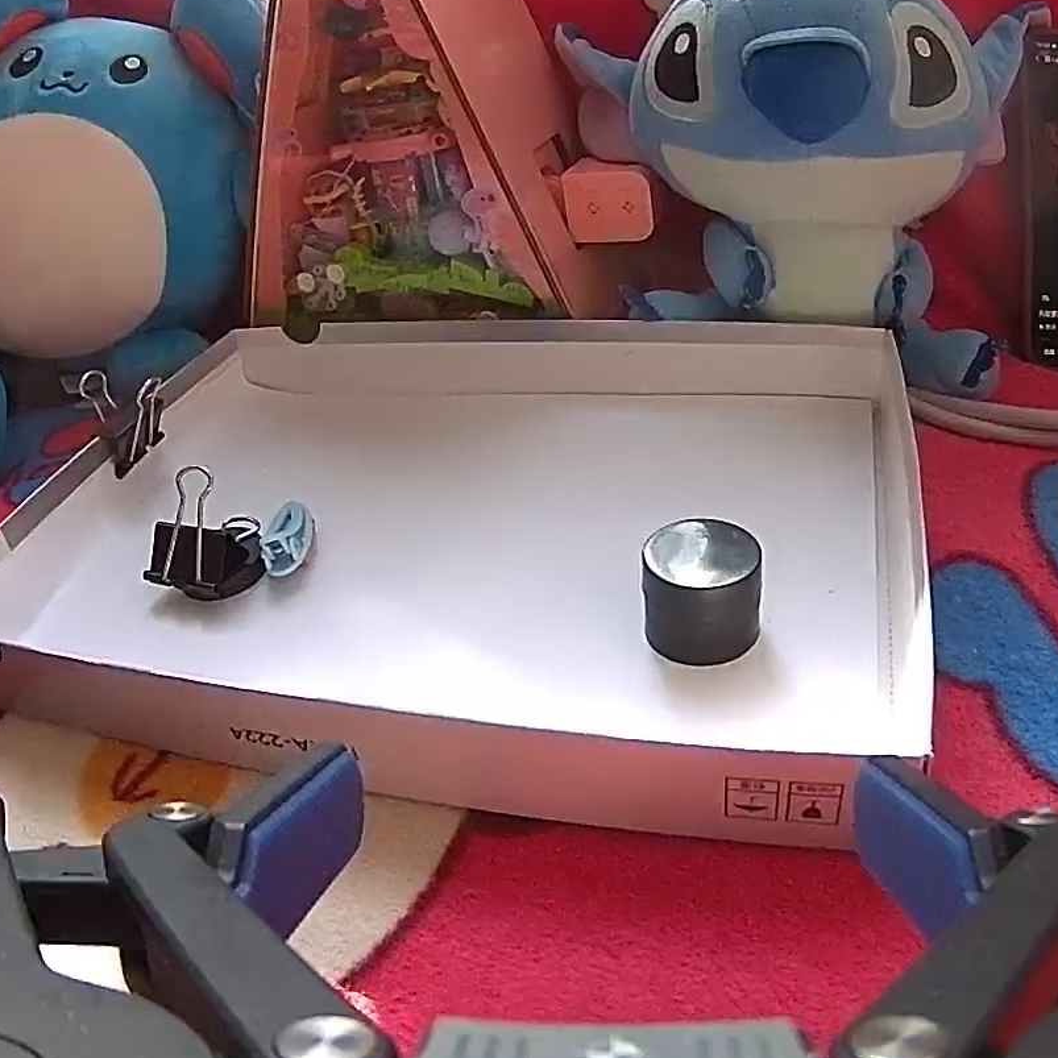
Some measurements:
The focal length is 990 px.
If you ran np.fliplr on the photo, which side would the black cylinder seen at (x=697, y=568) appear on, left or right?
left
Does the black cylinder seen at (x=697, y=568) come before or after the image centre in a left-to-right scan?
after
